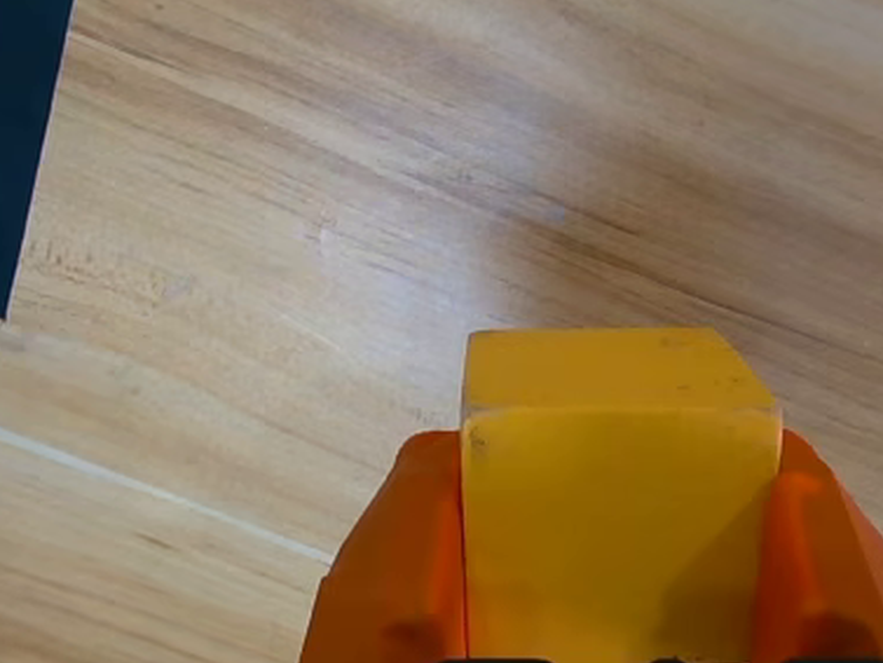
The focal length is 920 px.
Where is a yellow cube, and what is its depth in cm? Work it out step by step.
Pixel: (619, 448)
Opposite edges: (465, 501), (765, 496)
Apparent size = √((765 - 465)² + (501 - 496)²) = 300 px
Actual size ≈ 4.1 cm
Distance = focal length × actual size / apparent size = 920 × 4.1 / 300 = 12.6 cm
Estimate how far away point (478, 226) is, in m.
0.20
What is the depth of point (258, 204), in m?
0.20
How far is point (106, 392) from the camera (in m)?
0.21
